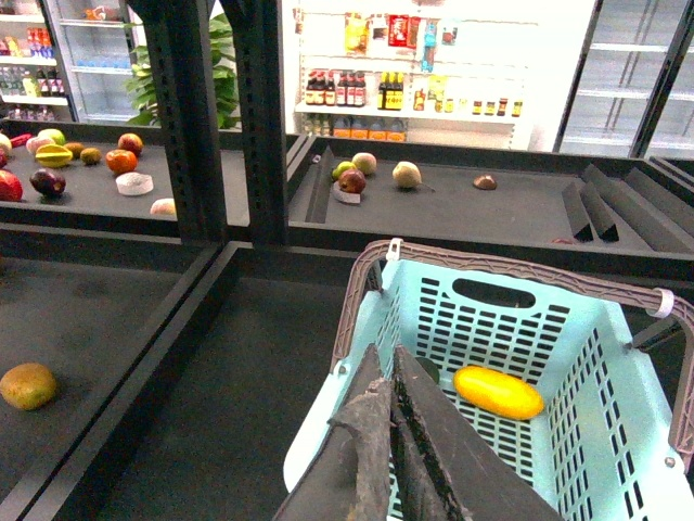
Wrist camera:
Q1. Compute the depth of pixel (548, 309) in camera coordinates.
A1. 22.3 in

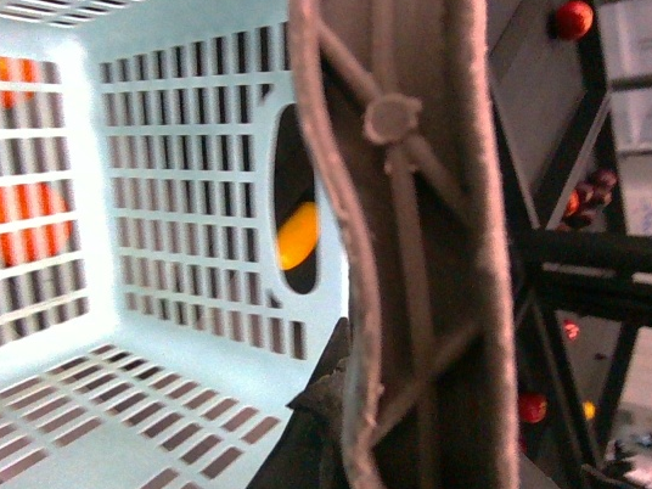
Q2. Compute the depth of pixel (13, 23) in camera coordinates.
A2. 10.8 in

